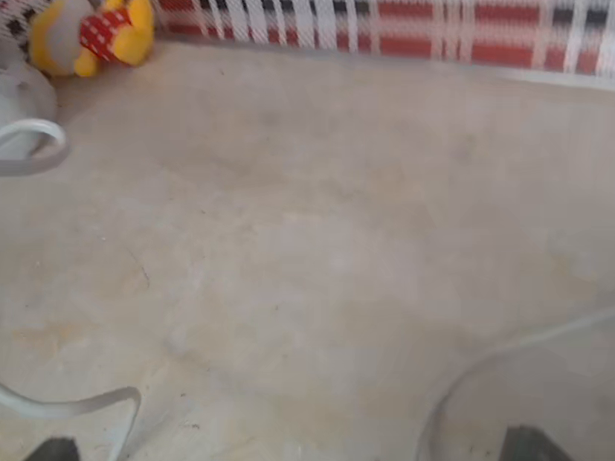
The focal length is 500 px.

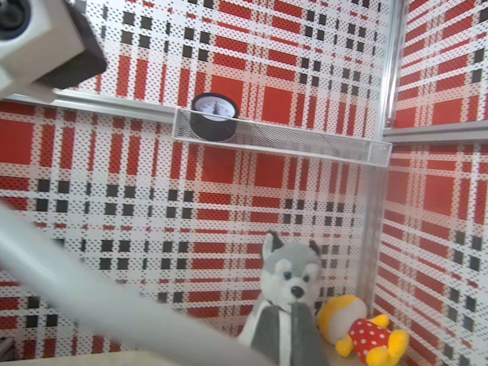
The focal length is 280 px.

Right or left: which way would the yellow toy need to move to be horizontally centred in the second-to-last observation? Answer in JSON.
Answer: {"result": "right"}
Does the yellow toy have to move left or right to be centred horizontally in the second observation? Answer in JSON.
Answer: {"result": "left"}
